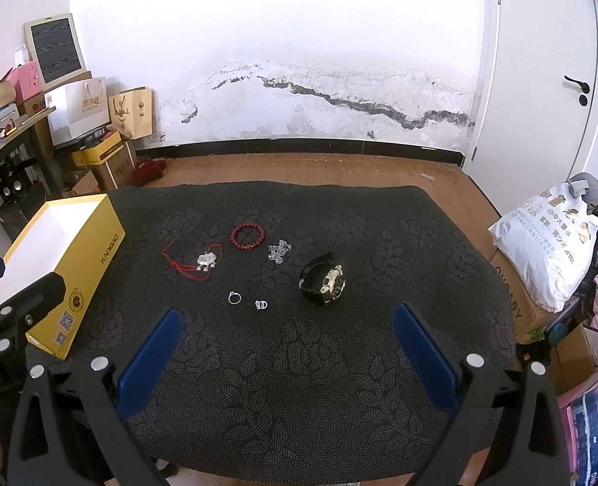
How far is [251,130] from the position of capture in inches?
61.93

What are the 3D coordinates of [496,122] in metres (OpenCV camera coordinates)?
(1.247, -0.734, 1.134)

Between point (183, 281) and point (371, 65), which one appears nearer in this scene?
point (183, 281)

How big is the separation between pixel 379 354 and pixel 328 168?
136.7 cm

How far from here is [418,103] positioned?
4.570 ft

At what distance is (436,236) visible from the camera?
470 mm

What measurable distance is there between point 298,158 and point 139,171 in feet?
3.48

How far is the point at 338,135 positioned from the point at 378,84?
44.4 centimetres

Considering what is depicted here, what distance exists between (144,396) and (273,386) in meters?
0.24

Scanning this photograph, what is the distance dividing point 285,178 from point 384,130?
76.3 centimetres

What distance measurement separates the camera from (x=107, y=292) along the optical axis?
358 mm

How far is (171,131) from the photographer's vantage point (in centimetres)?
153.8

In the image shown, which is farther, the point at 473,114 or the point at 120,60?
the point at 473,114

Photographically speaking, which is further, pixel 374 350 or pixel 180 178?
pixel 180 178

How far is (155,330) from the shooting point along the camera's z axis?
85mm

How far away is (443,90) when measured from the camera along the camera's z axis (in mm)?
1299

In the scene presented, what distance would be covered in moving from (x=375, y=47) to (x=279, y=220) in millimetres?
1387

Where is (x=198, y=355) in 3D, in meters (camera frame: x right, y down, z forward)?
(-0.132, 0.150, 0.302)

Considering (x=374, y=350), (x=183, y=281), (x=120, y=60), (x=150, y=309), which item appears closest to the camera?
(x=374, y=350)

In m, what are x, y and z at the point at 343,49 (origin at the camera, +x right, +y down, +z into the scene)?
(0.270, -1.127, 1.190)

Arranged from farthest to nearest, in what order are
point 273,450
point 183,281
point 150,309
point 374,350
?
point 183,281
point 150,309
point 374,350
point 273,450

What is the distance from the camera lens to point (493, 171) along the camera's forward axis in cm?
126.6

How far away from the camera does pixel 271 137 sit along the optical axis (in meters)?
1.61
